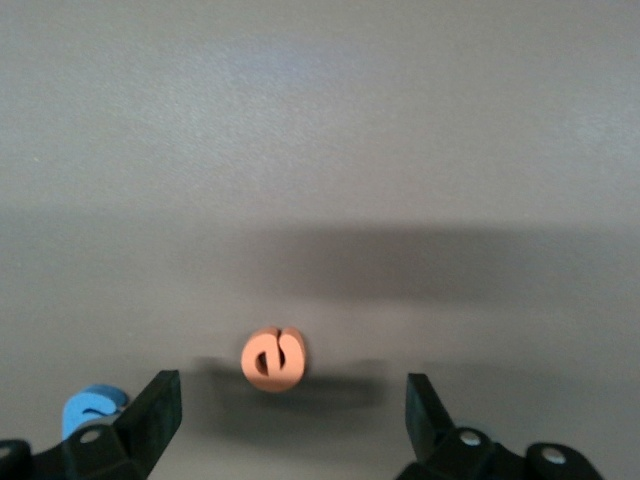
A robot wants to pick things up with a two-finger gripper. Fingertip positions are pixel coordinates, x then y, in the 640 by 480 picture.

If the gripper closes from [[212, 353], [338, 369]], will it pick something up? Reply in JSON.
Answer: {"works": true}

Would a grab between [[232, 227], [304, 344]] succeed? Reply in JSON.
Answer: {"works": false, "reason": "finger_hits_object"}

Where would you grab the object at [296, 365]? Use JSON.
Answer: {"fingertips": [[223, 334], [328, 377]]}

